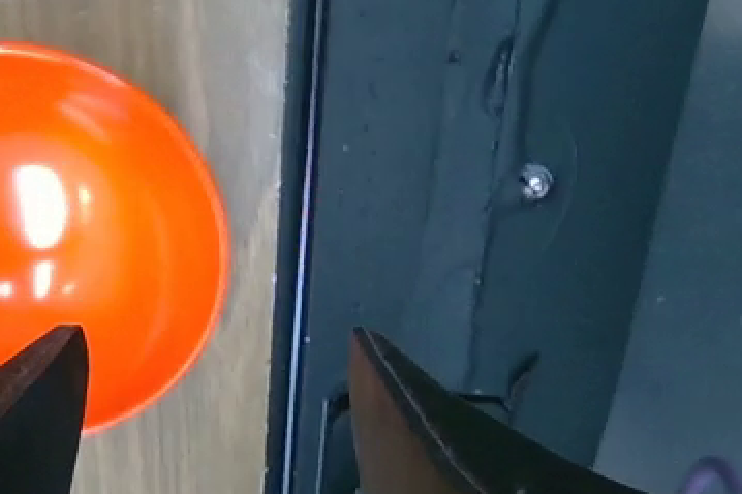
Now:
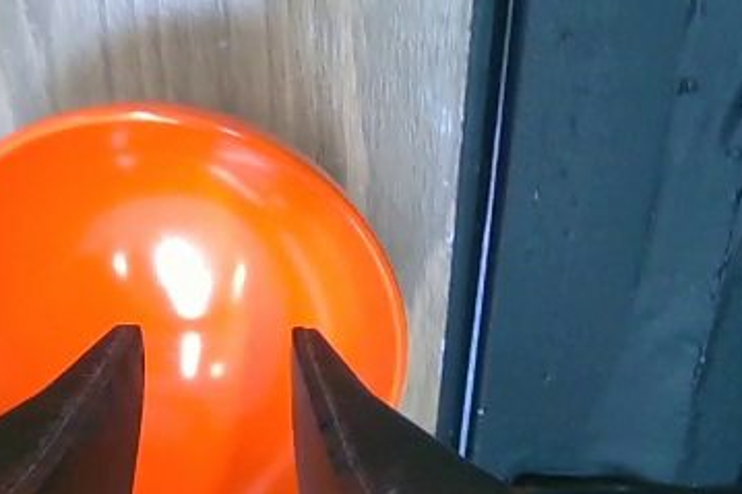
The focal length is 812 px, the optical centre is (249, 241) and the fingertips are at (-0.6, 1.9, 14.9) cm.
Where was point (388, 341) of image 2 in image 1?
[216, 265]
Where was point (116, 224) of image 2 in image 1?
out of view
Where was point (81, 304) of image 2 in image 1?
out of view
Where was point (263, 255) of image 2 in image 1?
[113, 191]
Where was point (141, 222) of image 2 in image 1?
[0, 157]
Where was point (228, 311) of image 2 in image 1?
[79, 239]
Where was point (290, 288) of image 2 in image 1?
[137, 220]
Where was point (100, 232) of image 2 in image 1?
out of view
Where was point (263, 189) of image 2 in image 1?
[114, 129]
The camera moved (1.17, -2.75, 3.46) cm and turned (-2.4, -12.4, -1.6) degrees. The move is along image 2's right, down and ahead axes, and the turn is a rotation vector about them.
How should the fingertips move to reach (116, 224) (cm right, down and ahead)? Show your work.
Match in image 1: out of view, so can't triangulate
Depth ≈ 20.8 cm
Right of the camera = (x - centre x) × depth / focal length = (116 - 249) × 20.8 / 812 = -3.4 cm
Down from the camera = (y - centre y) × depth / focal length = (224 - 241) × 20.8 / 812 = -0.4 cm
From the fingertips = (right, down, depth) - fingertips = (-3.4, -0.4, 20.8) - (-0.6, 1.9, 14.9) = (-2.8, -2.3, 5.9) cm
Is that point where the fingertips would close? no
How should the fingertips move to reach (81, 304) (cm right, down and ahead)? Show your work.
Match in image 1: out of view, so can't triangulate
Depth ≈ 21.5 cm
Right of the camera = (x - centre x) × depth / focal length = (81 - 249) × 21.5 / 812 = -4.4 cm
Down from the camera = (y - centre y) × depth / focal length = (304 - 241) × 21.5 / 812 = 1.7 cm
From the fingertips = (right, down, depth) - fingertips = (-4.4, 1.7, 21.5) - (-0.6, 1.9, 14.9) = (-3.8, -0.2, 6.6) cm
Is that point where the fingertips would close? no
